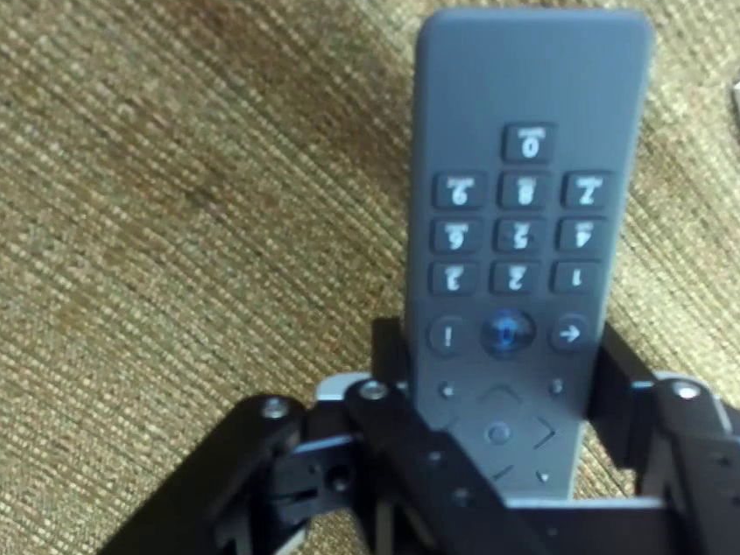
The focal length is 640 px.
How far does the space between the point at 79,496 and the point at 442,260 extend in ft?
0.46

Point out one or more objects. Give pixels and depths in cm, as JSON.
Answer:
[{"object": "remote control", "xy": [512, 237], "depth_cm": 13.4}]

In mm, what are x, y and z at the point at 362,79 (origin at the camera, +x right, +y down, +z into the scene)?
(-2, -52, 171)

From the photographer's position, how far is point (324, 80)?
17.0cm

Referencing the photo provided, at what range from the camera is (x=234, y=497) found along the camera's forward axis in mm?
94

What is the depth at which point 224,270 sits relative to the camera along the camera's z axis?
183mm

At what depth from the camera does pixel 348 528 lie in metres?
0.21

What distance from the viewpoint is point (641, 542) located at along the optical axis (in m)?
0.09

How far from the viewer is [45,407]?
7.28 inches

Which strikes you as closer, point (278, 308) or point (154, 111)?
point (154, 111)

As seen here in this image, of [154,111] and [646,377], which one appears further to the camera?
[154,111]

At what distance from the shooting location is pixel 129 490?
0.645ft

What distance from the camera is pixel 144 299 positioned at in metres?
0.18

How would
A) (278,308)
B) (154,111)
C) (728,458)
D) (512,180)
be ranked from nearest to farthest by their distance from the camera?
(728,458) → (512,180) → (154,111) → (278,308)

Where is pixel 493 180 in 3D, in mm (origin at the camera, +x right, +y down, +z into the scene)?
(25, -20, 131)

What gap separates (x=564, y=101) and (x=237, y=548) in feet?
0.32

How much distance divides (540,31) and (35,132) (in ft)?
0.41

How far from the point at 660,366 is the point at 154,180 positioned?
167mm
